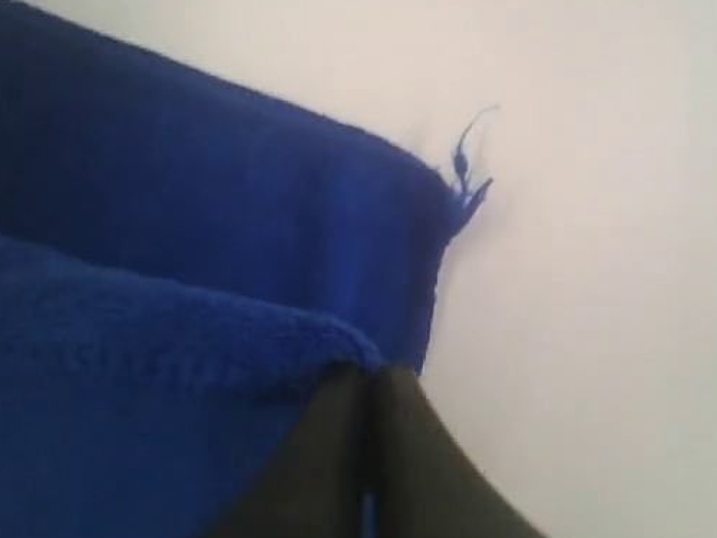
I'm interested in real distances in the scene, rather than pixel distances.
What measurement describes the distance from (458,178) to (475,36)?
5.9 cm

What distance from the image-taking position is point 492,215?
245mm

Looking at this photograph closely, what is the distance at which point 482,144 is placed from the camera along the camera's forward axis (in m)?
0.252

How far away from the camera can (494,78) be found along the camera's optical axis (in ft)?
0.851

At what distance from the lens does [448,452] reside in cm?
8.9

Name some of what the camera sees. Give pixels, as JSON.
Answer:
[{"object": "loose thread", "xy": [462, 161]}]

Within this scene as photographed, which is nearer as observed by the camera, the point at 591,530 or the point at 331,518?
the point at 331,518

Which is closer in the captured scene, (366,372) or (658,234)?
(366,372)

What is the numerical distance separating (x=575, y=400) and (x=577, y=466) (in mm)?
20

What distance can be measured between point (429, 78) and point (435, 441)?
0.625 ft

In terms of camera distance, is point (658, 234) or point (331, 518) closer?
point (331, 518)

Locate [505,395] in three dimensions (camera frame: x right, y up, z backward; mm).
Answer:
(47, -40, -229)

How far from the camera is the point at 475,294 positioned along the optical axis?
0.779ft

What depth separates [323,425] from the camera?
0.094 metres

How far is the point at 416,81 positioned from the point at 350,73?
0.96 inches

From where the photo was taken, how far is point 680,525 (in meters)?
0.222

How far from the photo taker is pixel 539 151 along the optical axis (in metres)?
0.253

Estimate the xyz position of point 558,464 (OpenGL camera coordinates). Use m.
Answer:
(0.062, -0.061, -0.225)
